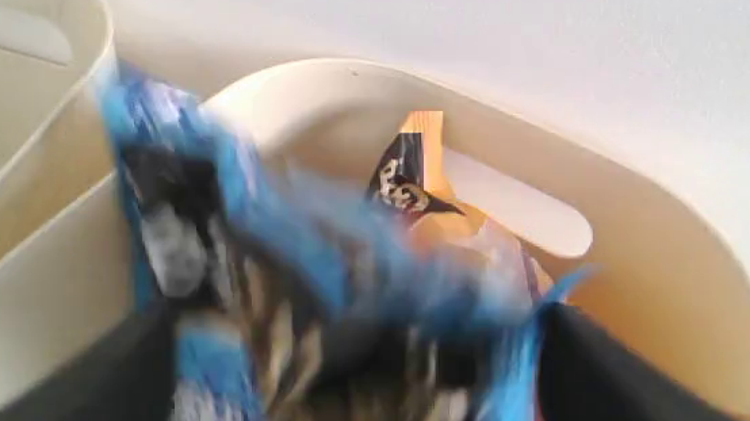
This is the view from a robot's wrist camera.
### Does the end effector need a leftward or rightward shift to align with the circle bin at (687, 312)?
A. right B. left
A

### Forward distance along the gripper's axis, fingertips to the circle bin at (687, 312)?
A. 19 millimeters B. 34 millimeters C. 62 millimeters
C

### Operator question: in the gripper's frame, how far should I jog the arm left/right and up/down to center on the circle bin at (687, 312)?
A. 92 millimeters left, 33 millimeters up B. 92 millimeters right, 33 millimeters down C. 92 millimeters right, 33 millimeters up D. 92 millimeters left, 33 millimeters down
B

